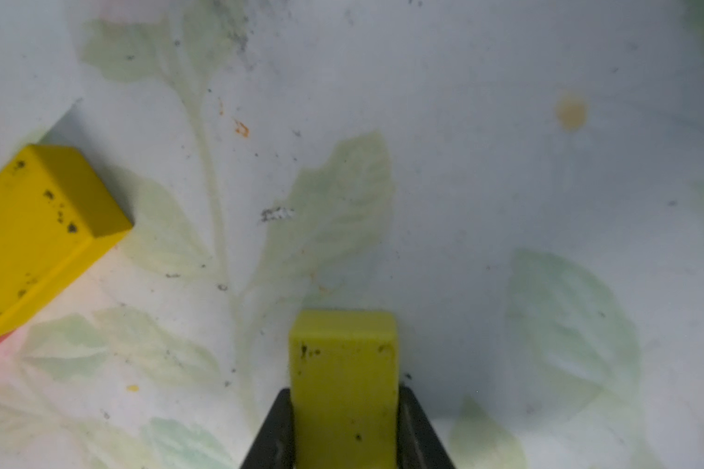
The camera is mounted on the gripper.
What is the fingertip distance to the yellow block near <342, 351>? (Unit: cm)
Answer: 2.5
